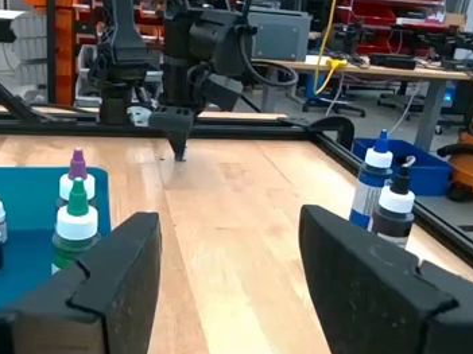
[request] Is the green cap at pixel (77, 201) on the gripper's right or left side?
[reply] left
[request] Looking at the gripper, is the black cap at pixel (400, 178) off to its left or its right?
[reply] right
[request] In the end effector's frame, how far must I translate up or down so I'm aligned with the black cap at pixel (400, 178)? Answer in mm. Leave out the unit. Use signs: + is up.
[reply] -105
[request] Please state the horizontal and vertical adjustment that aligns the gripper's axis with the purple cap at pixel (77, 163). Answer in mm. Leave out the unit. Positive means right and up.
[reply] [-98, -77]
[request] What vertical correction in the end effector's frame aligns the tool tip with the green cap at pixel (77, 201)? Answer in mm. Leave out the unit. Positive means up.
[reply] -82
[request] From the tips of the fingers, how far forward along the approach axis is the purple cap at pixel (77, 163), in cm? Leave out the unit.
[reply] 22.1
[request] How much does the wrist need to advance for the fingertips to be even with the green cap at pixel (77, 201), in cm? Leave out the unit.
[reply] 16.8
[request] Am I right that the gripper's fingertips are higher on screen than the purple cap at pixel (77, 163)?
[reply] no
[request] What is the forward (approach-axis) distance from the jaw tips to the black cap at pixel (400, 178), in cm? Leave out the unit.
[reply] 25.5
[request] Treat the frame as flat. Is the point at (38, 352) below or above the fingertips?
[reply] below
